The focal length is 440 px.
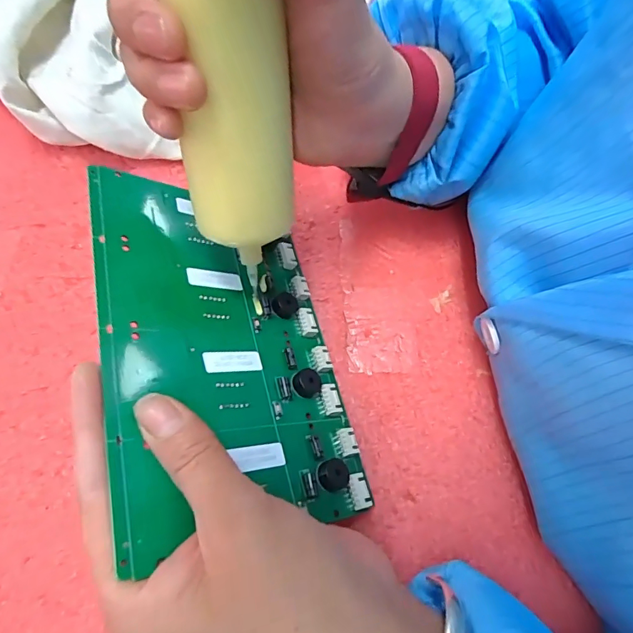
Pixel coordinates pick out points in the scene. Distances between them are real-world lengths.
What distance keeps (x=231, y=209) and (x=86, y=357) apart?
0.426 ft

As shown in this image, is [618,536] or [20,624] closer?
[618,536]

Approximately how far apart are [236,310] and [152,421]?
0.078 m

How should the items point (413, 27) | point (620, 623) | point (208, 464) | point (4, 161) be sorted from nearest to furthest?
point (208, 464)
point (620, 623)
point (413, 27)
point (4, 161)

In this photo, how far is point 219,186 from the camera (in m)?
0.183

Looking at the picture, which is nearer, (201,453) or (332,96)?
(201,453)

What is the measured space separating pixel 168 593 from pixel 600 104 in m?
0.246

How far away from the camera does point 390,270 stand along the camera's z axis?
27.4 cm

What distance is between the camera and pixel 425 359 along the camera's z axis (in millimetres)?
249

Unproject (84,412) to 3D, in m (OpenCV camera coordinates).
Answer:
(-0.083, 0.035, 0.159)

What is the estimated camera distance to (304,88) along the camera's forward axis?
0.587 ft

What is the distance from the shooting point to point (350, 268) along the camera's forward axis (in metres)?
0.274

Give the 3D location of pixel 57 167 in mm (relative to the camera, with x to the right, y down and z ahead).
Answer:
(-179, -103, 304)

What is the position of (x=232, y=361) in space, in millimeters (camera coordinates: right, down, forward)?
(-39, 21, 207)

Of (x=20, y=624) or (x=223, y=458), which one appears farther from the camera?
(x=20, y=624)

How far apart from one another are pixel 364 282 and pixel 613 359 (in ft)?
0.456

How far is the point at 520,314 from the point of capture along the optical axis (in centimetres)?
20.0

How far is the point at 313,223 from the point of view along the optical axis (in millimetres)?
288

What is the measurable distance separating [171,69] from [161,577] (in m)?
0.164

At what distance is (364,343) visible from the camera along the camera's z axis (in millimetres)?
253

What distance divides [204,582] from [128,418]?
64 millimetres

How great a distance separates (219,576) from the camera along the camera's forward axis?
135 millimetres

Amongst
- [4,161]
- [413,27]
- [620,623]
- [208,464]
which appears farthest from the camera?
[4,161]
